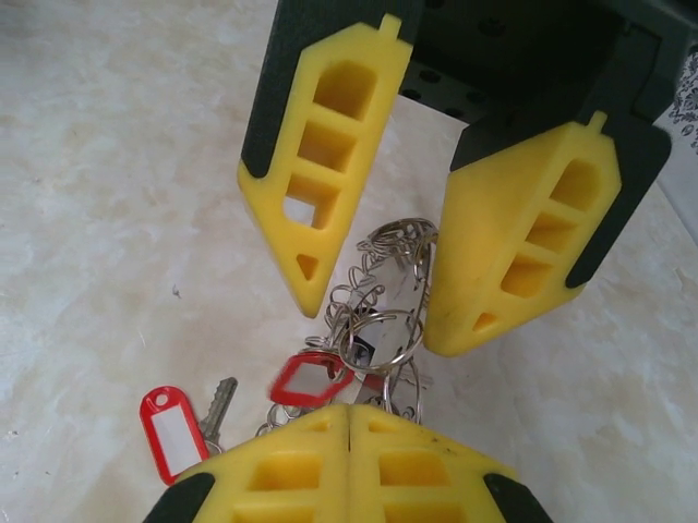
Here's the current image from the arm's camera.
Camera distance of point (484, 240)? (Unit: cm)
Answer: 10.8 centimetres
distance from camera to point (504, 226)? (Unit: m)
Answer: 0.101 metres
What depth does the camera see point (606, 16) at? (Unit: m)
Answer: 0.086 metres
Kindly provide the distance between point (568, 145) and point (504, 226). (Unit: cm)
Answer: 2.2 centimetres
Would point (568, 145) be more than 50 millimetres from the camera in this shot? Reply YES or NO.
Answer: YES
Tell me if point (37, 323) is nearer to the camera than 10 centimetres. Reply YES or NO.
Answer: NO
